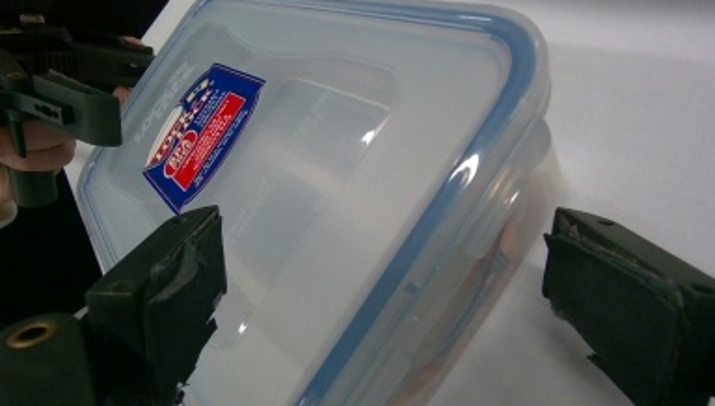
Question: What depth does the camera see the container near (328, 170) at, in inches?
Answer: It's about 4.1 inches away.

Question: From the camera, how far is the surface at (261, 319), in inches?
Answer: Roughly 3.8 inches.

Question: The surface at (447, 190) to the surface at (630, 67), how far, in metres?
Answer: Estimated: 0.106 metres.

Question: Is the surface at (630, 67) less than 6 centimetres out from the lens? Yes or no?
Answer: No.

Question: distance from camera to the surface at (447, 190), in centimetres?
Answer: It's 8.4 centimetres away.

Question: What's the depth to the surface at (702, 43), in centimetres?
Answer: 13.2 centimetres or so.

